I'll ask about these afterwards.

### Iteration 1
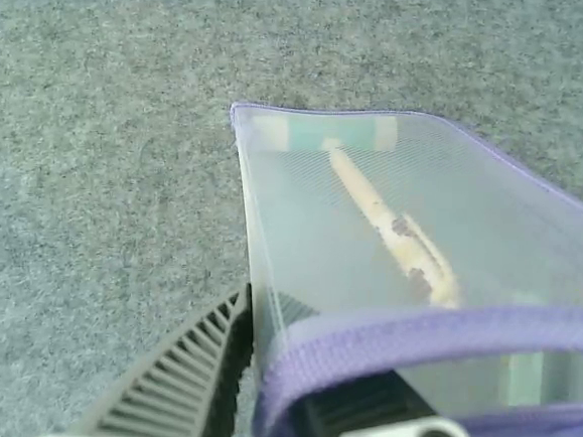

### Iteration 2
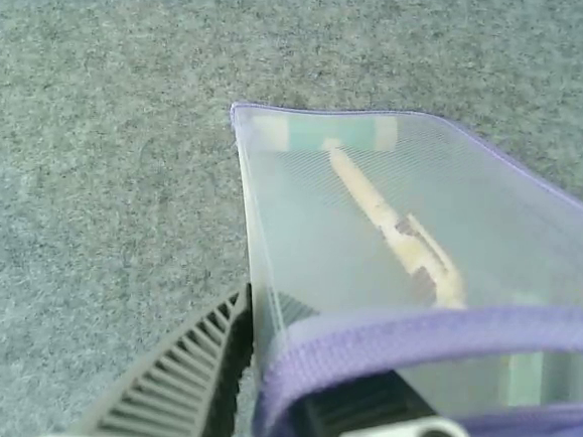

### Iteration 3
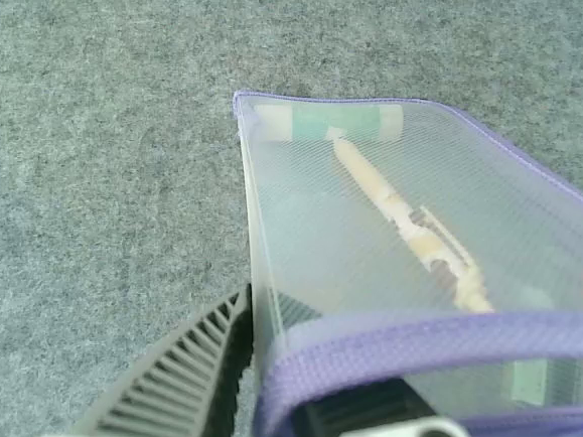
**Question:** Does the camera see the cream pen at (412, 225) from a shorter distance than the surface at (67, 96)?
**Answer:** Yep

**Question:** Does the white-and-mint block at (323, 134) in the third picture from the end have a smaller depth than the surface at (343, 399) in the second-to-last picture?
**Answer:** Nope

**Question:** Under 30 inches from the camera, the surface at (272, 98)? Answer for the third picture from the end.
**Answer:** Yep

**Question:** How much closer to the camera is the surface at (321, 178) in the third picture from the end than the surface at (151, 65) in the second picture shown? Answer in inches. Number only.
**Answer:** 1.7

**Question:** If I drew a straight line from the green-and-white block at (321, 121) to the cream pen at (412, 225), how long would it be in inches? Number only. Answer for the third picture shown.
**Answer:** 3.2

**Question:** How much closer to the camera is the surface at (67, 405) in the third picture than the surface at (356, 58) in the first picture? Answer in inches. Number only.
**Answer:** 2.1

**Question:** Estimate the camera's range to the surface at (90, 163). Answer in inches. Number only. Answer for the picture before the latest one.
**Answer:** 11.0

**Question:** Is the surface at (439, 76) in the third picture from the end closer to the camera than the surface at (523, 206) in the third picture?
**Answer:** Nope

